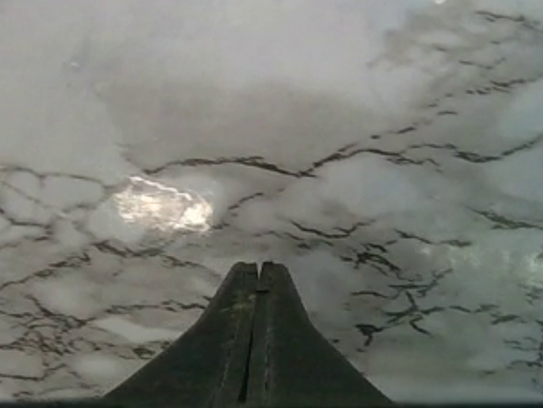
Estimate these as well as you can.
<question>Distance of the point at (x=457, y=329) relative to the point at (x=46, y=199) (centimetres)?</question>
<answer>10.0</answer>
<question>Less than 9 cm from the camera: is that where the point at (x=96, y=83) is?</question>
<answer>No</answer>
<question>At what distance from the camera does the point at (x=46, y=199) appear (centimetres)?</question>
<answer>16.3</answer>
<question>Find out if the point at (x=388, y=212) is farther than 30 cm from the camera</question>
<answer>No</answer>
